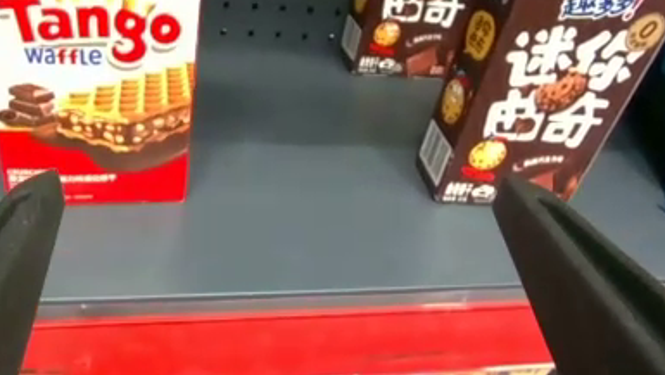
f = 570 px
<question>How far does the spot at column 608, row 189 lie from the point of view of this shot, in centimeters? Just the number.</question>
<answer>41.1</answer>
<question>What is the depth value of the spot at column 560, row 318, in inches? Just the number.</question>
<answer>4.1</answer>
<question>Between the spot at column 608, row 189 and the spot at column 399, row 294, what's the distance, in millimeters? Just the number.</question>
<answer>205</answer>
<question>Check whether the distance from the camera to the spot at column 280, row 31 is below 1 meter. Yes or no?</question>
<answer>Yes</answer>
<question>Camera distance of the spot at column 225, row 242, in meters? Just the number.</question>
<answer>0.284</answer>
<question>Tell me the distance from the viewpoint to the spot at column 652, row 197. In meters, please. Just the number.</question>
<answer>0.413</answer>
